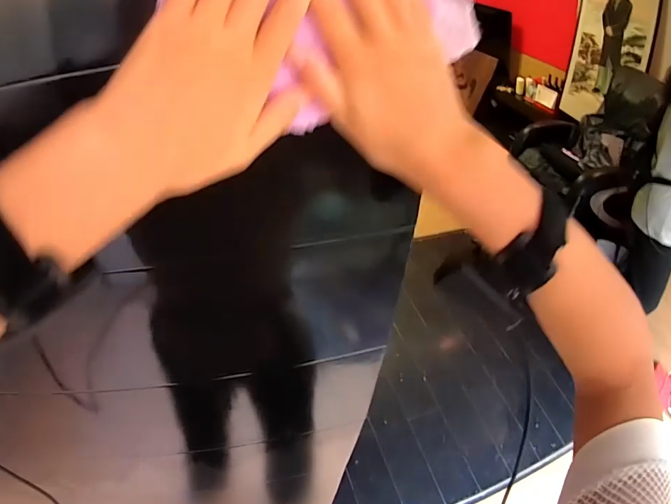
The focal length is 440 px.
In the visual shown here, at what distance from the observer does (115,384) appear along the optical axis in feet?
2.72

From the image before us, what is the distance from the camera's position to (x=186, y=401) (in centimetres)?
93.8

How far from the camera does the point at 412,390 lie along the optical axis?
69.88 inches

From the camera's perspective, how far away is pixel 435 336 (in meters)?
2.01

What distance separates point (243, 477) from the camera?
1171 millimetres

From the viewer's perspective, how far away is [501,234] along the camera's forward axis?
0.824 ft

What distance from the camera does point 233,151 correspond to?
0.681 ft

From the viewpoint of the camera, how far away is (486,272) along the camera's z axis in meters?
0.28

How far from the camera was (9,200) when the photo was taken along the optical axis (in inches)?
4.99
